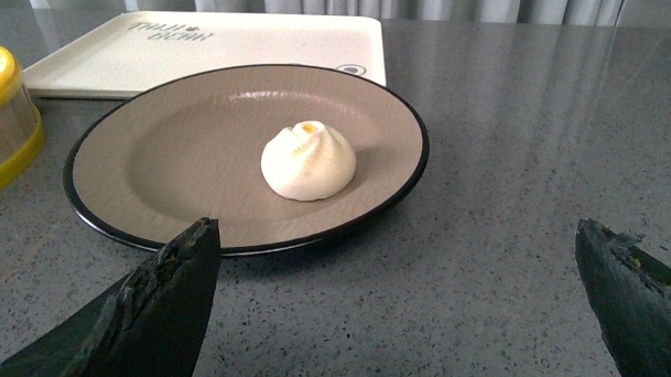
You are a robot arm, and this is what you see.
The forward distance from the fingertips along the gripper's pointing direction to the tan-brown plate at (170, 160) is 0.173 meters.
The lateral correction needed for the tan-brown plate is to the left.
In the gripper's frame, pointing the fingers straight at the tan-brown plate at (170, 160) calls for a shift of 0.133 meters to the left and 0.096 meters down.
